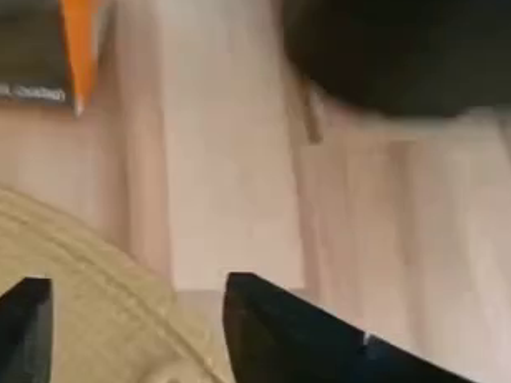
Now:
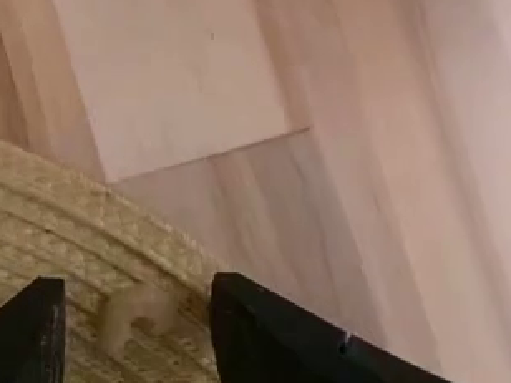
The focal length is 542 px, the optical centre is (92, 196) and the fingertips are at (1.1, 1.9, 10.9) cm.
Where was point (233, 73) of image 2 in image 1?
[273, 241]
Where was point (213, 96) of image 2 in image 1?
[257, 252]
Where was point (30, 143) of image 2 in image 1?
[130, 253]
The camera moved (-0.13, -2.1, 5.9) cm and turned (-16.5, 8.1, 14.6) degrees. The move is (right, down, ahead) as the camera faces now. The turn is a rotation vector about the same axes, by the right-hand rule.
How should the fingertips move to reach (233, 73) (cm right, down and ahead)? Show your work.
In image 1: (273, 241)
Lens distortion: small
Without the rotation = (273, 241) rotated by (16.5, -8.1, -14.6) degrees = (181, 48)
Shift in x = 181 − 233 = -52 px
Pixels from centre = 181 − 92 = 89 px
Depth = (focal length × move right − pixels from centre × move ahead) ÷ shift = (542 × (-0.13) − 89 × 5.9) ÷ (-52) = (-70.46 − 525.1) ÷ (-52) = -595.56 ÷ (-52) = 11.5 cm
Right of the camera = (x − centre x) × depth ÷ focal length = (233 − 92) × 11.5 ÷ 542 = 3.0 cm
Down from the camera = (y − centre y) × depth ÷ focal length = (73 − 196) × 11.5 ÷ 542 = -2.6 cm
From the fingertips = (right, down, depth) − fingertips = (3.0, -2.6, 11.5) − (1.1, 1.9, 10.9) = (1.9, -4.5, 0.6) cm
Between the fingers? no
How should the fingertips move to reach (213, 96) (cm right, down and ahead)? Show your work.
In image 1: (257, 252)
Lens distortion: small
Without the rotation = (257, 252) rotated by (16.5, -8.1, -14.6) degrees = (168, 63)
Shift in x = 168 − 213 = -45 px
Pixels from centre = 168 − 92 = 76 px
Depth = (focal length × move right − pixels from centre × move ahead) ÷ shift = (542 × (-0.13) − 76 × 5.9) ÷ (-45) = (-70.46 − 448.4) ÷ (-45) = -518.86 ÷ (-45) = 11.5 cm
Right of the camera = (x − centre x) × depth ÷ focal length = (213 − 92) × 11.5 ÷ 542 = 2.6 cm
Down from the camera = (y − centre y) × depth ÷ focal length = (96 − 196) × 11.5 ÷ 542 = -2.1 cm
From the fingertips = (right, down, depth) − fingertips = (2.6, -2.1, 11.5) − (1.1, 1.9, 10.9) = (1.5, -4.0, 0.6) cm
Between the fingers? no
